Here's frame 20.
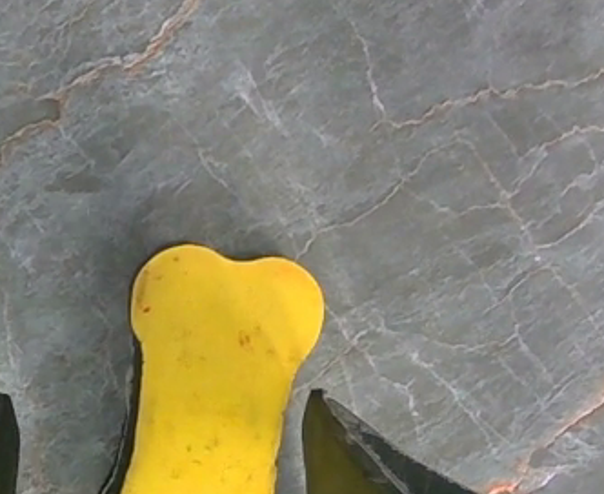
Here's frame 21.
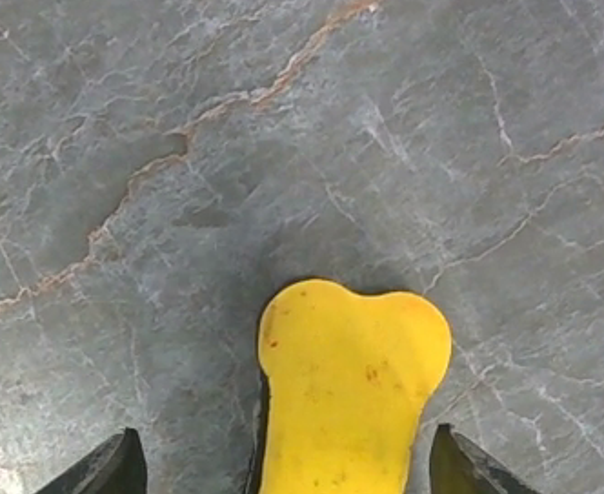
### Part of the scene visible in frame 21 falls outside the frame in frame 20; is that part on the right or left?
left

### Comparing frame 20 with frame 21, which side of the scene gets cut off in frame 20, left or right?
left

